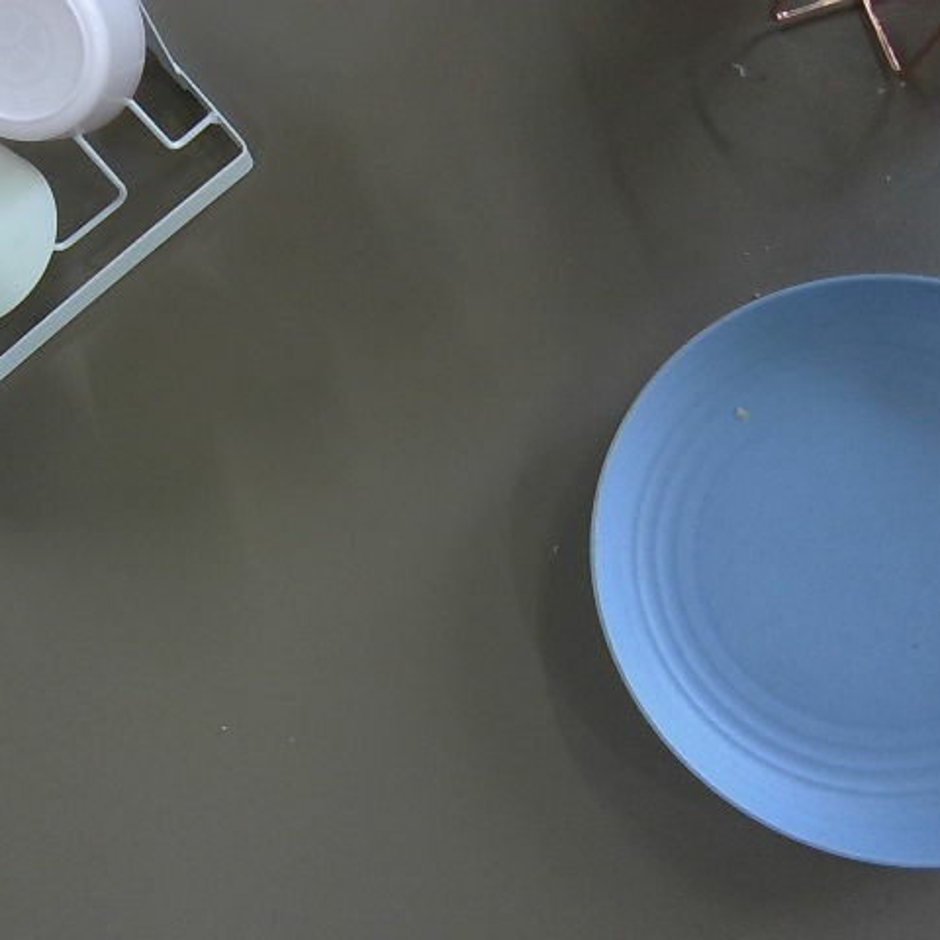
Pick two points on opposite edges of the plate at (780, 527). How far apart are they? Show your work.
Physical size ≈ 20.9 cm
Edge pixels: (780, 292), (780, 831)
Size in the image = 831 - 292 = 539 px
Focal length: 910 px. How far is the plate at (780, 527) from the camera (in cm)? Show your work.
Depth = focal length * physical size / size in the image = 910 * 20.9 / 539 = 35.3 cm
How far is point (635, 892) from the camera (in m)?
0.365
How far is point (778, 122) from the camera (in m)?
0.404
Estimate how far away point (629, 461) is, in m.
0.372
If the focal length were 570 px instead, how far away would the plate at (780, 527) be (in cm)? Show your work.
Depth = focal length * physical size / size in the image = 570 * 20.9 / 539 = 22.1 cm
